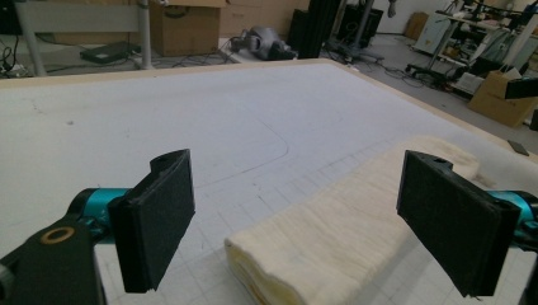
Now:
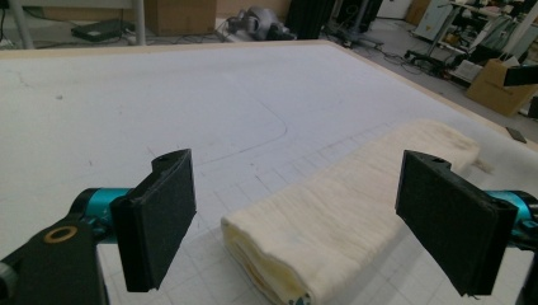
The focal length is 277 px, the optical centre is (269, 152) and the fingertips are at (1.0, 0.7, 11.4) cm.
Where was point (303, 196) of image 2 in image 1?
[305, 215]
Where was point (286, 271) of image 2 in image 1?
[287, 291]
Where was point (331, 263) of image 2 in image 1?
[332, 283]
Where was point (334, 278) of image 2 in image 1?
[334, 298]
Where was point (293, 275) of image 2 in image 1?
[294, 296]
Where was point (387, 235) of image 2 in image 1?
[388, 254]
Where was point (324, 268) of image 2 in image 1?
[324, 288]
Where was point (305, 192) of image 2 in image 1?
[306, 211]
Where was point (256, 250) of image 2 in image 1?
[259, 271]
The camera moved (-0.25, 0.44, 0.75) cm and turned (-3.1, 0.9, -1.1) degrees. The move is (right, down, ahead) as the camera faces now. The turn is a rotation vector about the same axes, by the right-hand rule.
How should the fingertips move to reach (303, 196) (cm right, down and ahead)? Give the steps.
Same point in image 1: (305, 215)
Lens distortion: small
With the camera's turn undone = (305, 215) rotated by (3.1, -0.9, 1.1) degrees = (299, 200)
Parallax in x = 299 - 303 = -4 px, too small to triangulate
Estimated depth ≈ 19.0 cm
Right of the camera = (x - centre x) · depth / focal length = (303 - 269) · 19.0 / 277 = 2.3 cm
Down from the camera = (y - centre y) · depth / focal length = (196 - 152) · 19.0 / 277 = 3.0 cm
From the fingertips = (right, down, depth) - fingertips = (2.3, 3.0, 19.0) - (1.0, 0.7, 11.4) = (1.3, 2.3, 7.6) cm
Would closing now pinch that exact spot? no
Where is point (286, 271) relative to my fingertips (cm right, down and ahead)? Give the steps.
Same point in image 1: (287, 291)
Lens distortion: small
With the camera's turn undone = (287, 291) rotated by (3.1, -0.9, 1.1) degrees = (280, 273)
Parallax in x = 280 - 286 = -6 px, too small to triangulate
Estimated depth ≈ 13.5 cm
Right of the camera = (x - centre x) · depth / focal length = (286 - 269) · 13.5 / 277 = 0.8 cm
Down from the camera = (y - centre y) · depth / focal length = (271 - 152) · 13.5 / 277 = 5.8 cm
From the fingertips = (right, down, depth) - fingertips = (0.8, 5.8, 13.5) - (1.0, 0.7, 11.4) = (-0.2, 5.1, 2.1) cm
Would closing now pinch that exact spot? no
